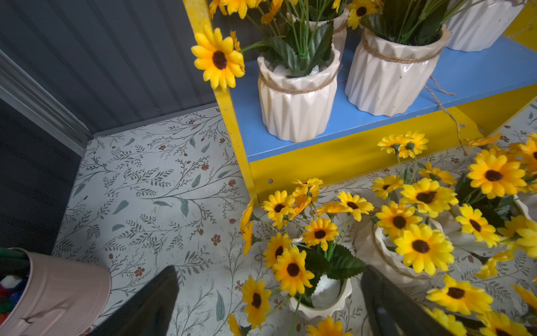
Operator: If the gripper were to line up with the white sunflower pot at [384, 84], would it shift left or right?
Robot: right
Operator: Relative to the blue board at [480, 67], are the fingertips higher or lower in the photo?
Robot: lower
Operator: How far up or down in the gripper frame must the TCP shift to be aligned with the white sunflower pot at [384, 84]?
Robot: 70 millimeters up
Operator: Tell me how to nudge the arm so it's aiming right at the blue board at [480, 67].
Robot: 329 millimeters to the right, 87 millimeters up
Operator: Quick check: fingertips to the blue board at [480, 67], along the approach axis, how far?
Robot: 265 millimeters
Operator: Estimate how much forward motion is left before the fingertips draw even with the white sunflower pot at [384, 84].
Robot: 174 millimeters
